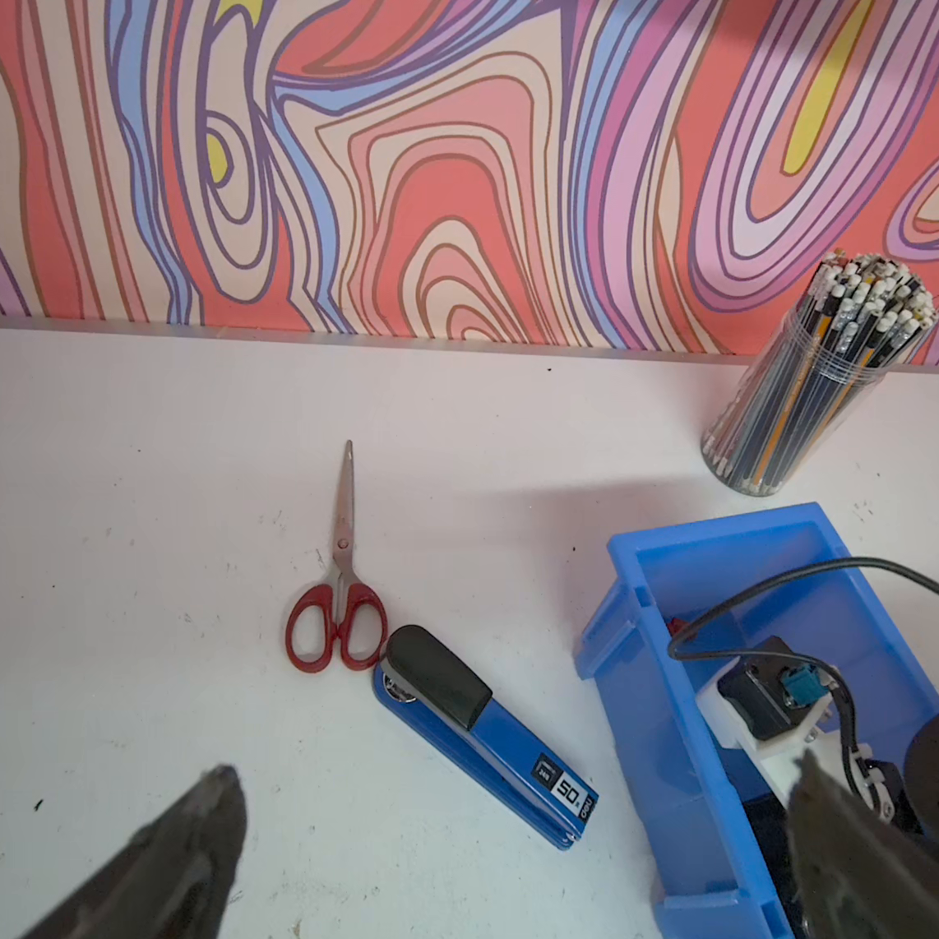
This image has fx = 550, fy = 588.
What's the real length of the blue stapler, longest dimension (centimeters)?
14.2
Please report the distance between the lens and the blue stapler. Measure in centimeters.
30.0
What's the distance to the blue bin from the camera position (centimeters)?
35.3
